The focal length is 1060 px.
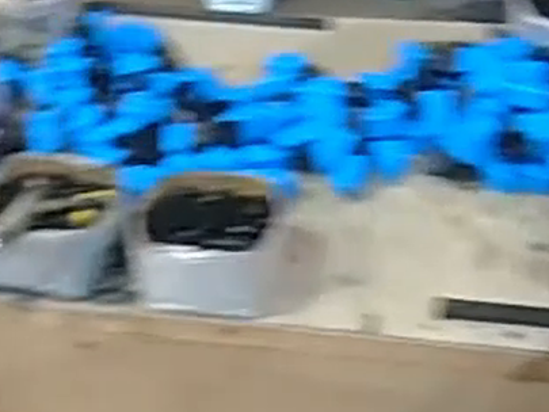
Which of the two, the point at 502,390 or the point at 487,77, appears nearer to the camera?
the point at 502,390

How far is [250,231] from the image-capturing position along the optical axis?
3.574 ft

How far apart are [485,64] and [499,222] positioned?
0.756 ft

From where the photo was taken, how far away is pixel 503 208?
119.8cm

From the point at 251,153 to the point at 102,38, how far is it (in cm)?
31.9

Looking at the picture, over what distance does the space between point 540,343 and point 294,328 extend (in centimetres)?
24.1

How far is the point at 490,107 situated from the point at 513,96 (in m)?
0.030

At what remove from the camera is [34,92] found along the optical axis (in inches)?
54.37

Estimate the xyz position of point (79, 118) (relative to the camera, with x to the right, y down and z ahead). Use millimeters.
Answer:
(-251, -113, 1352)

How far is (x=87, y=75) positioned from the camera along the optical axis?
1.382m

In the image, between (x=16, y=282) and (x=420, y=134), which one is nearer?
(x=16, y=282)

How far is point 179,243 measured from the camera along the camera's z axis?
1.076 meters

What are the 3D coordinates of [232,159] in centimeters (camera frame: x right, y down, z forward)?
(-5.0, -5.6, 125.4)

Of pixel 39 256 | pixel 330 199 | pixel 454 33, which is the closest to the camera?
pixel 39 256

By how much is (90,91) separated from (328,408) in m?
0.507

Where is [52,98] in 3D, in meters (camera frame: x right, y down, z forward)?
(-0.293, -0.142, 1.380)

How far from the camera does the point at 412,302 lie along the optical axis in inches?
43.13

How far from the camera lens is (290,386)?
130.5 cm

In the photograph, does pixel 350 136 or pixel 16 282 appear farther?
pixel 350 136

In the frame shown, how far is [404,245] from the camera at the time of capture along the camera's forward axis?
3.823ft

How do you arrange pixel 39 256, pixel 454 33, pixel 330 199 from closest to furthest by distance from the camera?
pixel 39 256 → pixel 330 199 → pixel 454 33

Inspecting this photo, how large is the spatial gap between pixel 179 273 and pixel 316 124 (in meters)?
0.299

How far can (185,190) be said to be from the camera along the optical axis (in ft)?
3.799
